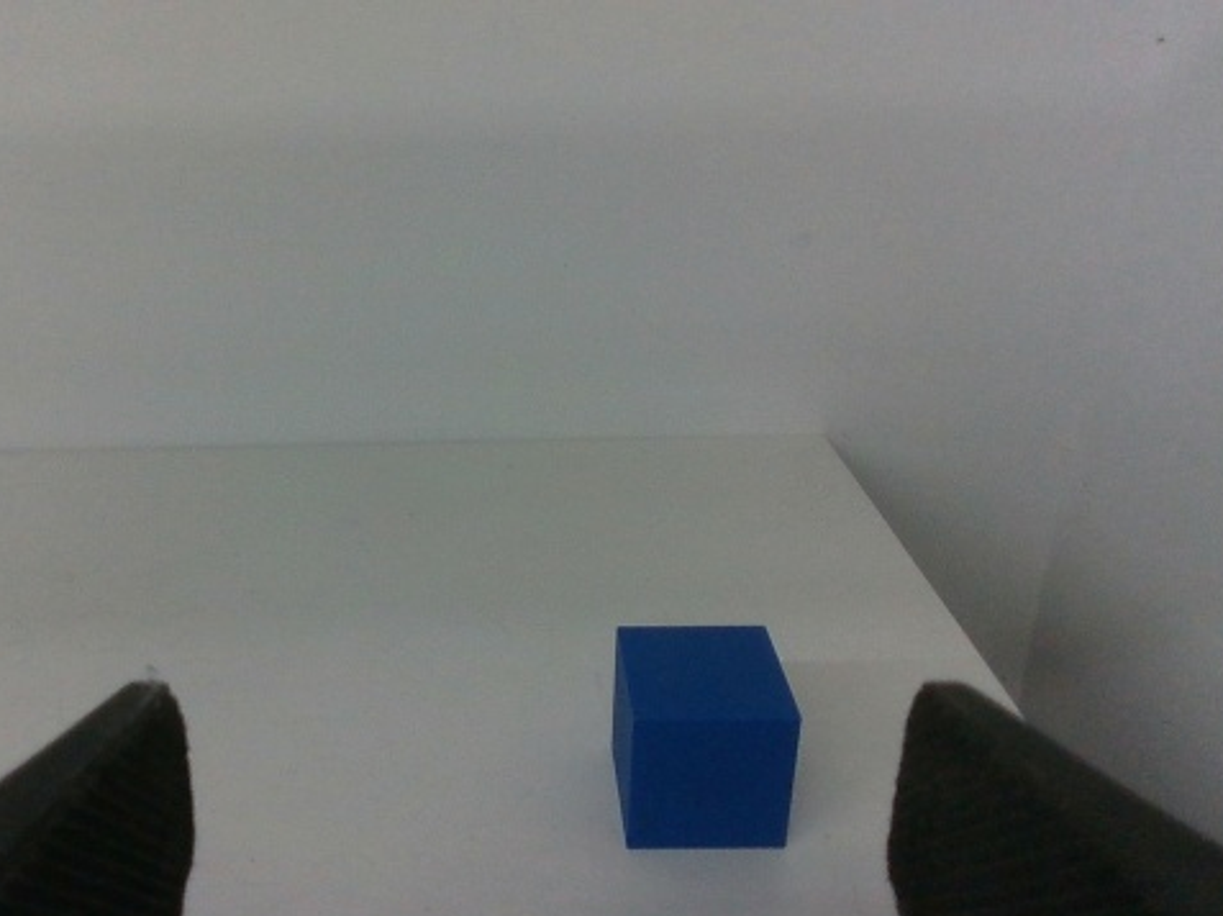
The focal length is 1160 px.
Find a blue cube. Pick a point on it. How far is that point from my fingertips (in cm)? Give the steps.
Where the fingertips would meet: at (536, 780), depth ≈ 11.9 cm
Blue cube: at (706, 717), depth ≈ 33.9 cm
Ahead = object depth - fingertip depth = 33.9 - 11.9 = 22.0 cm
Right of the fingertips ≈ 6.3 cm
Down from the fingertips ≈ 4.1 cm
Distance = sqrt(ahead^2 + right^2 + down^2) = sqrt(22.0^2 + 6.3^2 + 4.1^2) = 23.2 cm
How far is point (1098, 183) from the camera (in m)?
0.60
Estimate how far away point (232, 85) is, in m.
0.57
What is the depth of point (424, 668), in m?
0.46
